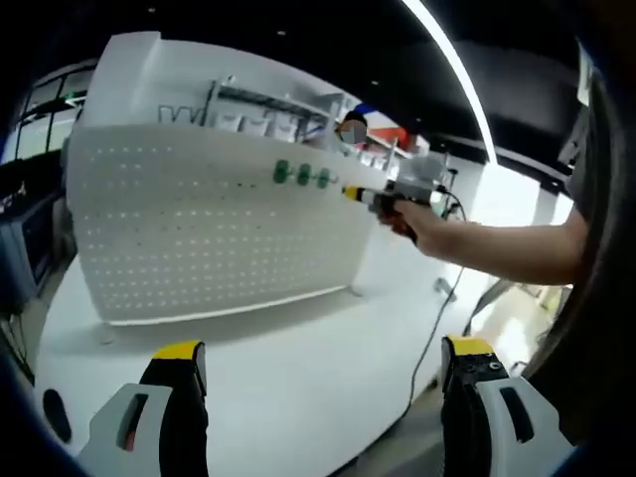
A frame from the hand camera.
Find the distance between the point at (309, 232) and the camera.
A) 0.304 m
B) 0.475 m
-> B
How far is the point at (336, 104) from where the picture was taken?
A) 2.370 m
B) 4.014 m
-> A
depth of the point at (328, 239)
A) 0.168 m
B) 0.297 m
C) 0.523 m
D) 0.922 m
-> C
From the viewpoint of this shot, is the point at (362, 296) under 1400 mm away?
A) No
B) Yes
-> B
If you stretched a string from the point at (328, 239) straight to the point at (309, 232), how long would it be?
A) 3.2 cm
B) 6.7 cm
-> B
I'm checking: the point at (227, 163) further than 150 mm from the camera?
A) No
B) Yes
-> B
